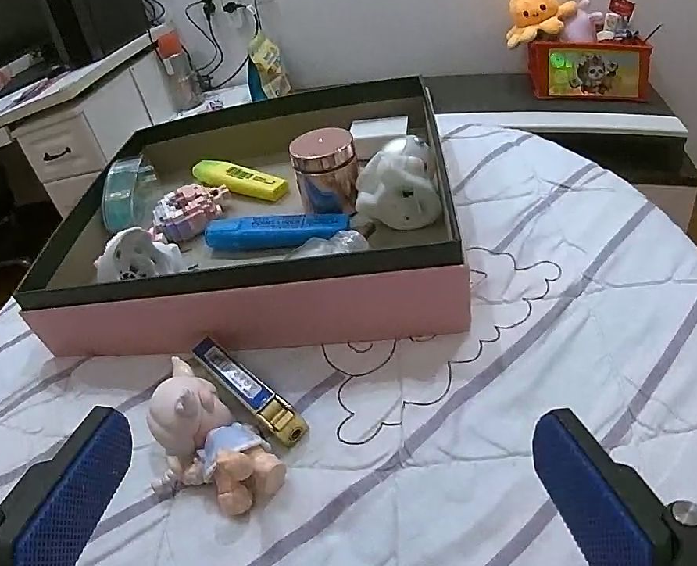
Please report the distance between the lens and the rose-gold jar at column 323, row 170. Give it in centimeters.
31.0 cm
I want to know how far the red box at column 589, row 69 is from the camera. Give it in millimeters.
1006 mm
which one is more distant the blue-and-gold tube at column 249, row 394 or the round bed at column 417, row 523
The blue-and-gold tube
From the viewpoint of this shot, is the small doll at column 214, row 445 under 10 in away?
Yep
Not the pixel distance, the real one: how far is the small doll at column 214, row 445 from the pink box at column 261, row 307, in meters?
0.075 m
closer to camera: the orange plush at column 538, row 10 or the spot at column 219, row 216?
The spot at column 219, row 216
